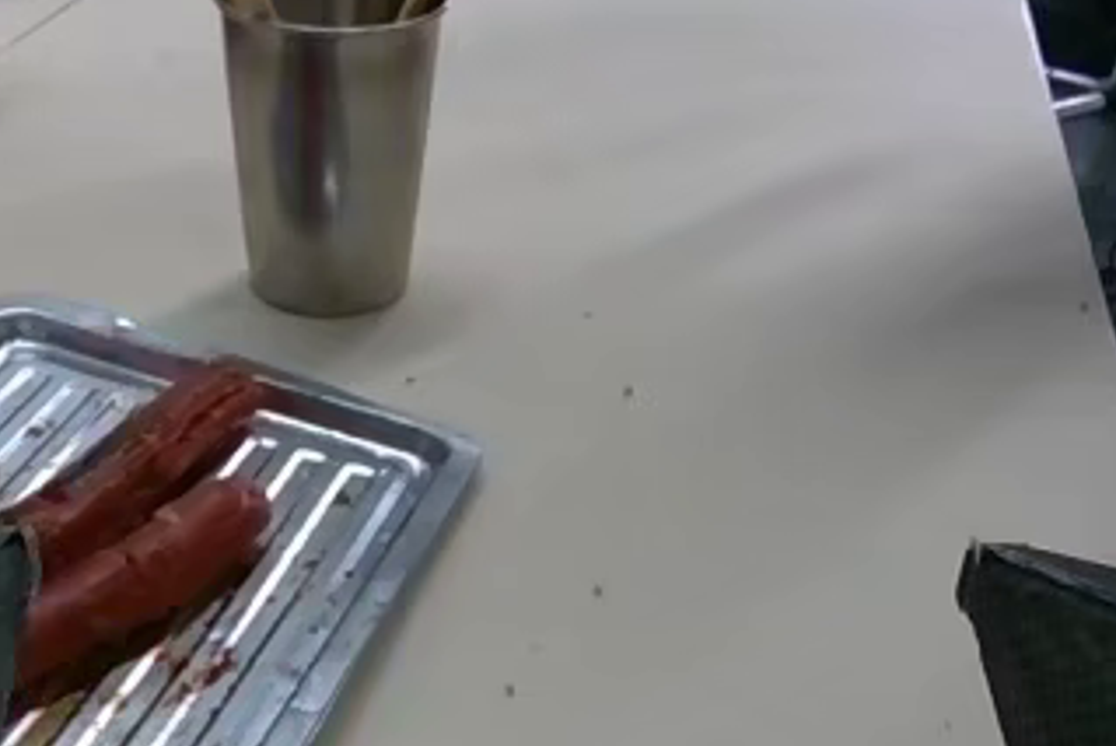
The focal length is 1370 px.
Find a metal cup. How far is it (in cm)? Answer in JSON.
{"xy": [330, 82], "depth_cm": 34.7}
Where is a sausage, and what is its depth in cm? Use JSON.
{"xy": [190, 548], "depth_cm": 28.5}
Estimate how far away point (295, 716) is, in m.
0.259
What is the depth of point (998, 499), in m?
0.327
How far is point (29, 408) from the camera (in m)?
0.347
